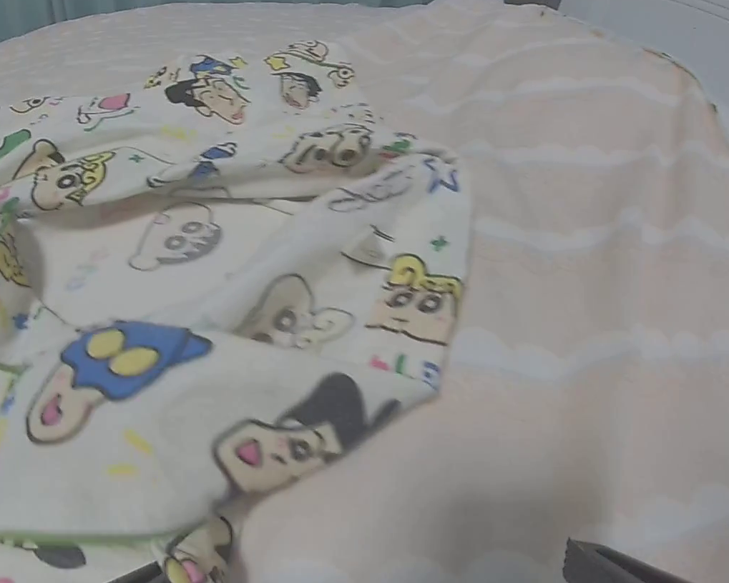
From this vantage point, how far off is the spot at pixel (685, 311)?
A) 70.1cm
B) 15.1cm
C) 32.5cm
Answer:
B
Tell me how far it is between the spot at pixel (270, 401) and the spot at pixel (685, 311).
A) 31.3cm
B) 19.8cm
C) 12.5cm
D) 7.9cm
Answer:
B
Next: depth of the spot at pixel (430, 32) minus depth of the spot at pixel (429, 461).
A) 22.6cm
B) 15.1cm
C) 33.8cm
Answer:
C
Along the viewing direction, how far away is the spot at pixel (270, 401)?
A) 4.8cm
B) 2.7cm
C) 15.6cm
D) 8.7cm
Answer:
D
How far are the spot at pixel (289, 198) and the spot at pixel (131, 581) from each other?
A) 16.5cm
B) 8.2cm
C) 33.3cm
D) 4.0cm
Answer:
A
